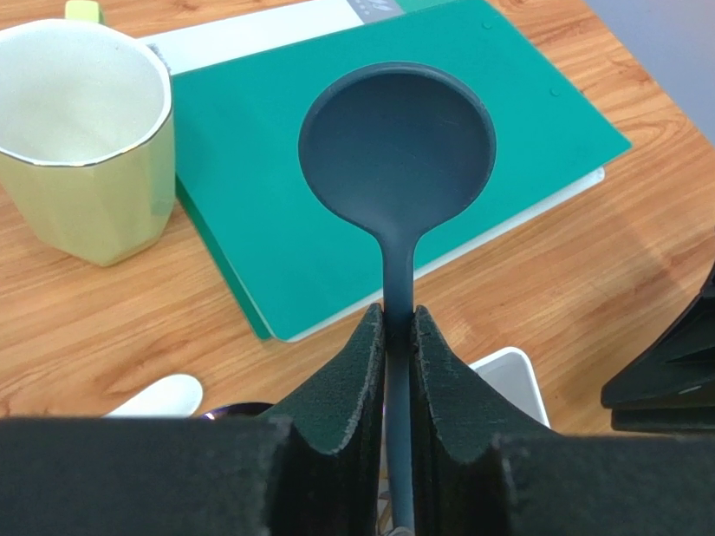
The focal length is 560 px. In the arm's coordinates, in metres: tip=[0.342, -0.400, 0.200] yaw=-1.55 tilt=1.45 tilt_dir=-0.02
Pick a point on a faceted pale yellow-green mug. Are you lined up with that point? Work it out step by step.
Faceted pale yellow-green mug: pixel (63, 94)
Where the gripper would land, going straight down: (397, 322)
Error right in the image ≈ -0.146 m
Error up in the image ≈ 0.151 m
Image right, in the arm's axes = (cos(yaw), sin(yaw)) = (cos(-1.55), sin(-1.55)) = (0.021, -1.000)
Image up, in the arm's axes = (-sin(yaw), cos(yaw)) = (1.000, 0.021)
Move = error right · image right + error up · image up = -0.146 · (0.021, -1.000) + 0.151 · (1.000, 0.021) = (0.148, 0.149) m
Target = tip + move = (0.342, -0.400) + (0.148, 0.149) = (0.490, -0.251) m
Distance to move = √(0.148² + 0.149²) = 0.210 m
Lined up (within 0.02 m)? 0.210 ≥ 0.02, so no
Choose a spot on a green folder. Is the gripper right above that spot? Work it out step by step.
Green folder: pixel (256, 62)
Where the gripper would land, going straight down: (397, 322)
Error right in the image ≈ -0.065 m
Error up in the image ≈ 0.264 m
Image right, in the arm's axes = (cos(yaw), sin(yaw)) = (cos(-1.55), sin(-1.55)) = (0.021, -1.000)
Image up, in the arm's axes = (-sin(yaw), cos(yaw)) = (1.000, 0.021)
Move = error right · image right + error up · image up = -0.065 · (0.021, -1.000) + 0.264 · (1.000, 0.021) = (0.263, 0.071) m
Target = tip + move = (0.342, -0.400) + (0.263, 0.071) = (0.605, -0.329) m
Distance to move = √(0.263² + 0.071²) = 0.272 m
Lined up (within 0.02 m)? 0.272 ≥ 0.02, so no
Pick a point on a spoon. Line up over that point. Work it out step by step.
Spoon: pixel (171, 398)
Where the gripper would land, going straight down: (397, 322)
Error right in the image ≈ -0.072 m
Error up in the image ≈ 0.026 m, ignoring height (the point only appears below the landing spot because of the viewpoint)
Image right, in the arm's axes = (cos(yaw), sin(yaw)) = (cos(-1.55), sin(-1.55)) = (0.021, -1.000)
Image up, in the arm's axes = (-sin(yaw), cos(yaw)) = (1.000, 0.021)
Move = error right · image right + error up · image up = -0.072 · (0.021, -1.000) + 0.026 · (1.000, 0.021) = (0.024, 0.073) m
Target = tip + move = (0.342, -0.400) + (0.024, 0.073) = (0.366, -0.327) m
Distance to move = √(0.024² + 0.073²) = 0.077 m
Lined up to begin with (within 0.02 m)? 0.077 ≥ 0.02, so no
